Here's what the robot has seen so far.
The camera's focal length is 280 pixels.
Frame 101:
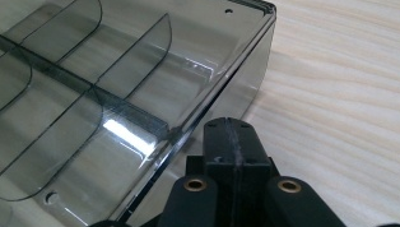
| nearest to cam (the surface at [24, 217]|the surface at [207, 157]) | The surface at [207, 157]. |
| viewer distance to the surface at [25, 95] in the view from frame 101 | 16.8 cm. |
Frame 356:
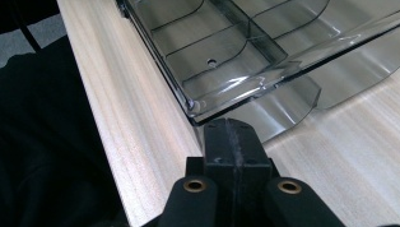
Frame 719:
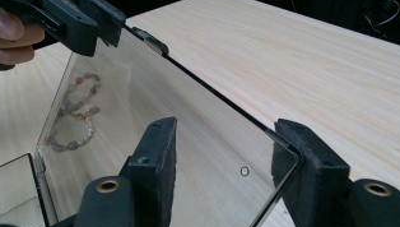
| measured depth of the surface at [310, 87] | 32.0 cm. |
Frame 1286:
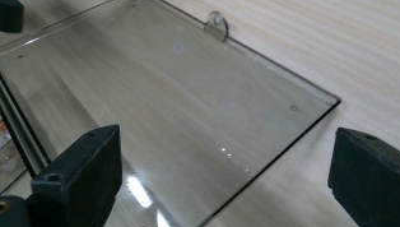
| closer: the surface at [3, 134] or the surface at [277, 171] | The surface at [277, 171]. |
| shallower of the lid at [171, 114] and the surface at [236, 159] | The surface at [236, 159]. |
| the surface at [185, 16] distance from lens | 20.5 cm. |
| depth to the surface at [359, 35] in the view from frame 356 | 11.5 cm. |
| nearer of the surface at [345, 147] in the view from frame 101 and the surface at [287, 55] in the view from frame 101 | The surface at [345, 147] in the view from frame 101. |
